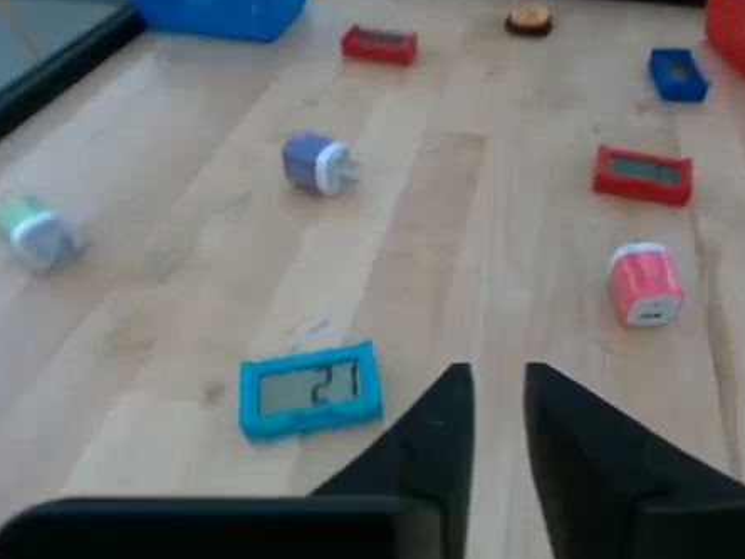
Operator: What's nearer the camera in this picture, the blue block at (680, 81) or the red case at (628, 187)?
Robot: The red case is nearer.
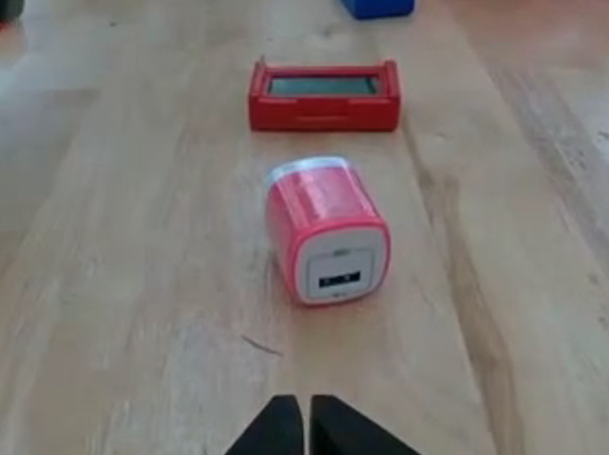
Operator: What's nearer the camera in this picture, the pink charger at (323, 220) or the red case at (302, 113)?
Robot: The pink charger is nearer.
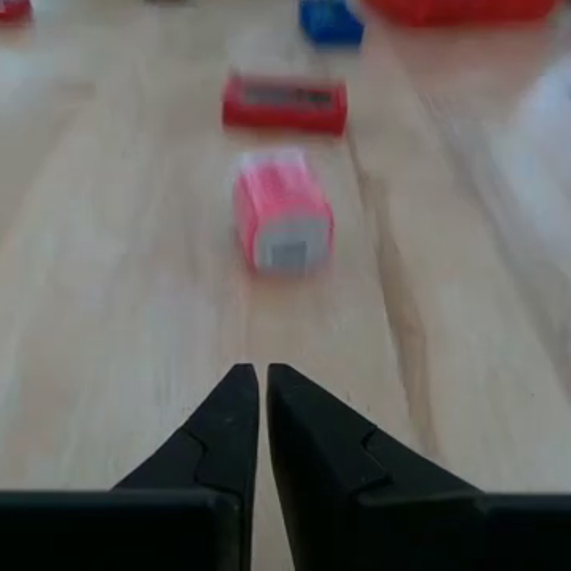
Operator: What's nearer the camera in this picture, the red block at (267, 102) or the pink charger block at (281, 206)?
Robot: The pink charger block is nearer.
